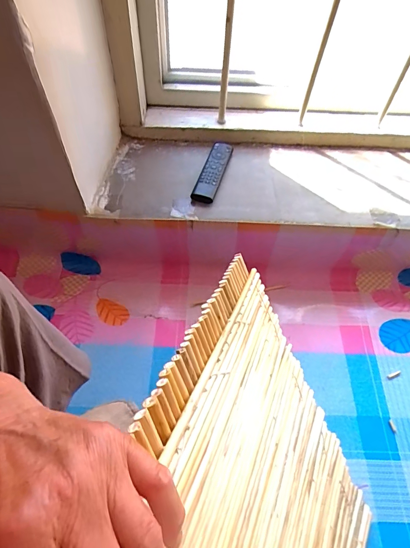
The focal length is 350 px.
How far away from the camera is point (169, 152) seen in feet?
2.370

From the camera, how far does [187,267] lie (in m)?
0.711

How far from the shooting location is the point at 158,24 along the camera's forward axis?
554 mm

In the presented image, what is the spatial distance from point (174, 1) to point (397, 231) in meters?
0.543

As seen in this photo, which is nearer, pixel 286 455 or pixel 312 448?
pixel 286 455

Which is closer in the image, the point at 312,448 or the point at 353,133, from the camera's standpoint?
the point at 312,448

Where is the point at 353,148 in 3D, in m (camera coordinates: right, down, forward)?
(0.305, -0.258, 0.721)

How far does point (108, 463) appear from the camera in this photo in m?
0.164

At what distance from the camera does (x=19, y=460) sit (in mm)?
158

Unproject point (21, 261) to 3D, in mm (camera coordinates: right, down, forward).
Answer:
(-393, -27, 750)

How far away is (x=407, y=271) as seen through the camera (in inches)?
28.83

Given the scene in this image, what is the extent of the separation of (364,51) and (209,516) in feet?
2.372

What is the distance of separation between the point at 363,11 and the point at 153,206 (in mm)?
463

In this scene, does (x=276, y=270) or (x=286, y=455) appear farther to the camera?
(x=276, y=270)

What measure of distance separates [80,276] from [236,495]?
22.80 inches

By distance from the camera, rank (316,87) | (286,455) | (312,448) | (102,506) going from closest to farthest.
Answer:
(102,506) → (286,455) → (312,448) → (316,87)

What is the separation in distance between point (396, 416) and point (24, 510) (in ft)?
2.059

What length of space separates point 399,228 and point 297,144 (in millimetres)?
262

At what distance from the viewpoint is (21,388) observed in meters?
0.209

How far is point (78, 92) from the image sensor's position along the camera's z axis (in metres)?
0.826

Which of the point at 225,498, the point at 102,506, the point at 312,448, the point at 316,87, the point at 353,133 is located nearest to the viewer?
the point at 102,506

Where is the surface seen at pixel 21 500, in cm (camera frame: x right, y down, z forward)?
(-7.3, 9.0, 13.9)

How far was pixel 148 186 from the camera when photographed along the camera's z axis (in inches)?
26.77
